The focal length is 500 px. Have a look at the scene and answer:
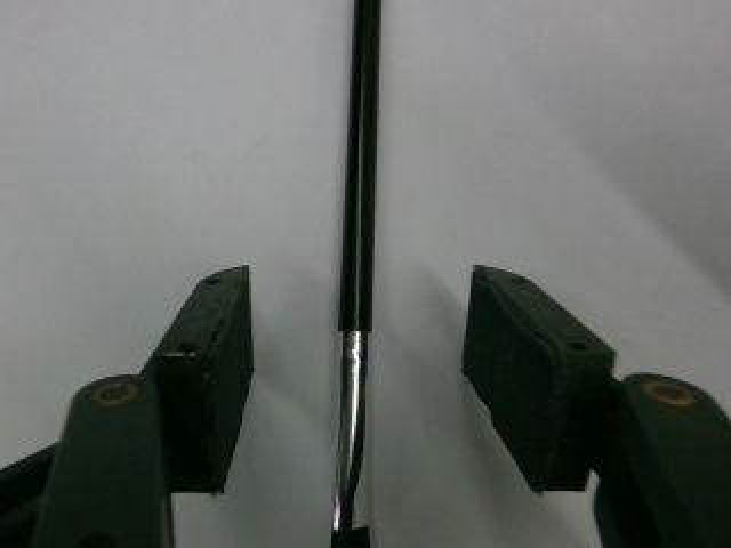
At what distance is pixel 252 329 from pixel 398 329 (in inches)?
1.32

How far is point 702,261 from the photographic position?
12.8 cm

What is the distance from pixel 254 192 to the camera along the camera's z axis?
120mm

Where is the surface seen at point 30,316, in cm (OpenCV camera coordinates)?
(-7.7, 1.0, 10.8)

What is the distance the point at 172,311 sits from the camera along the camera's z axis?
11.1 cm

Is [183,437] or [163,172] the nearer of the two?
[183,437]

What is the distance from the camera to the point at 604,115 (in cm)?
13.5

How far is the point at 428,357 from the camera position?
115 millimetres

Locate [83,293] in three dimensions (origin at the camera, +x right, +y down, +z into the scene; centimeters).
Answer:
(-6.6, 0.5, 11.0)

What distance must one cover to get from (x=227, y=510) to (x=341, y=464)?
2.6 centimetres

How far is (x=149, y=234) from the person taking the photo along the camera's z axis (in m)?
0.115

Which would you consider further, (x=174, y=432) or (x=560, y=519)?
(x=560, y=519)

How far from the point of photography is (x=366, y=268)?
11.6 cm

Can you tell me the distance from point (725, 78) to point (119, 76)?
0.527 ft

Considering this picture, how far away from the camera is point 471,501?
10.9 cm

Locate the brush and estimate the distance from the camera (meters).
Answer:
(362,172), 0.122 meters

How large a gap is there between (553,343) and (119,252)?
0.313ft

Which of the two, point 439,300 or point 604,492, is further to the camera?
point 439,300
